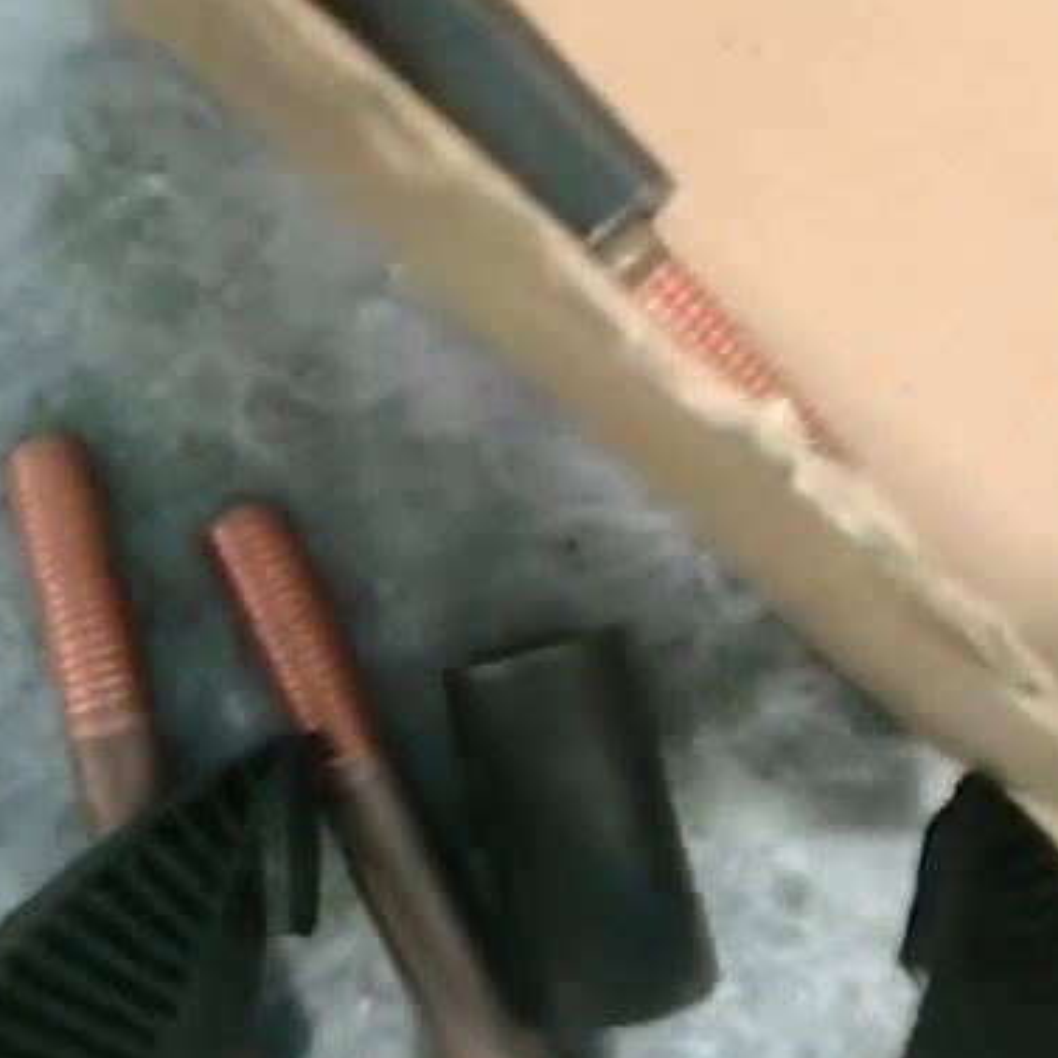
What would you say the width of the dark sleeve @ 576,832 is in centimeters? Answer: Around 2.0cm.
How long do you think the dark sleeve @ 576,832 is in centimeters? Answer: Around 3.6cm.
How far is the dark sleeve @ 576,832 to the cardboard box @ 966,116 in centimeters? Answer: Around 8.6cm.
